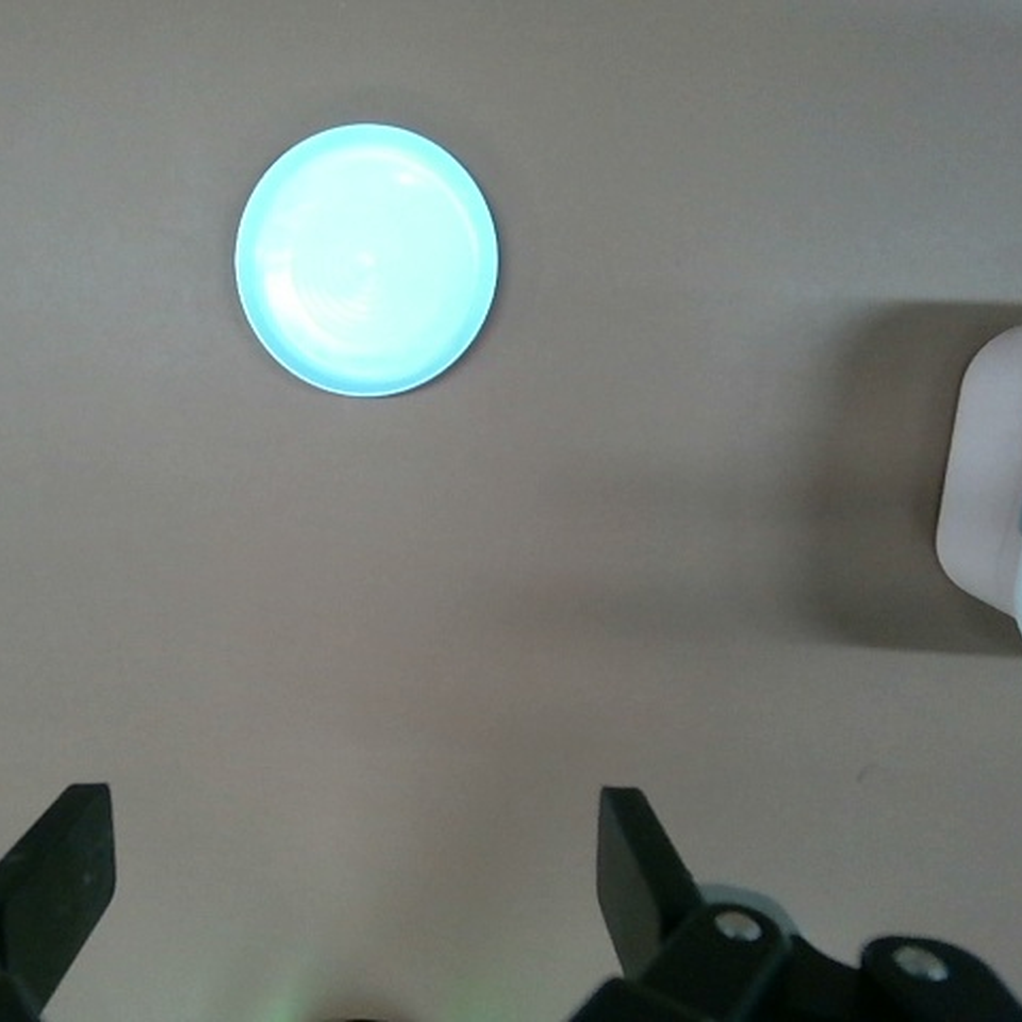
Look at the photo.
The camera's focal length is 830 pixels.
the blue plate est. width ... 7.2 inches
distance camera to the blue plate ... 23.2 inches
